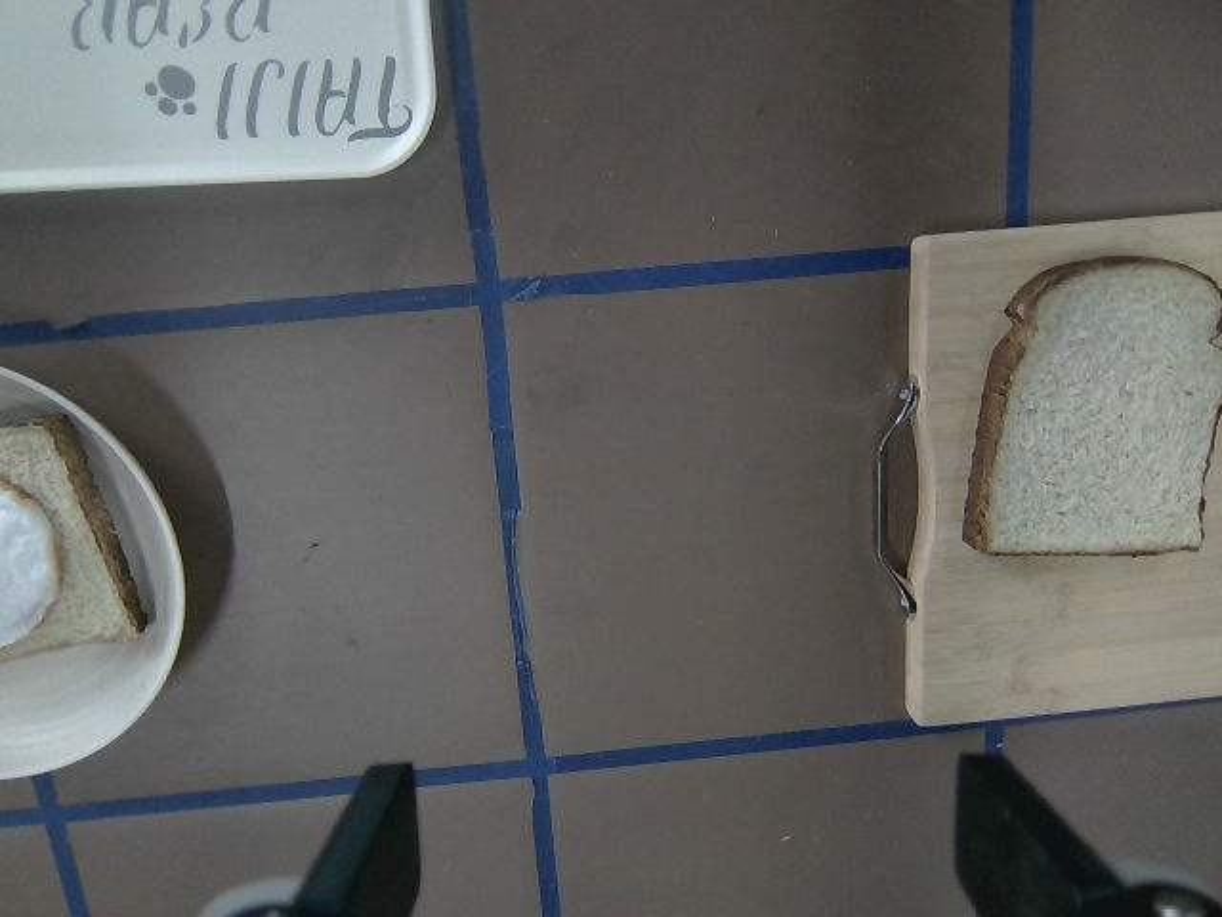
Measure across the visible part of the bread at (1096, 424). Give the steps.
Physical size: about 13.1 cm
Endpoints: (1079, 552), (1120, 258)
Apparent size = sqrt((1120 - 1079)^2 + (552 - 258)^2) = 297 px
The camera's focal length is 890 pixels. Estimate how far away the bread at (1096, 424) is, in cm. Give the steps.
Depth = focal length * physical size / apparent size = 890 * 13.1 / 297 = 39.3 cm
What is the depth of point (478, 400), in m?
0.401
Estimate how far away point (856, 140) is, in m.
0.382
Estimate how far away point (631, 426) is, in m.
0.408
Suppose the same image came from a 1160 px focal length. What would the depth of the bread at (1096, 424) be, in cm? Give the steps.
Depth = focal length * physical size / apparent size = 1160 * 13.1 / 297 = 51.2 cm
